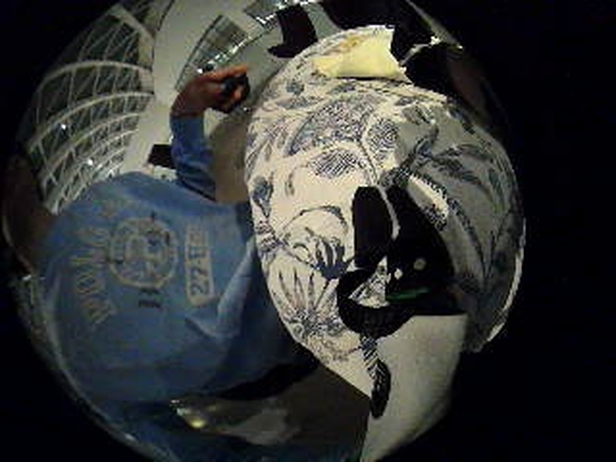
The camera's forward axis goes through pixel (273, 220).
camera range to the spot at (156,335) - 12.5 centimetres
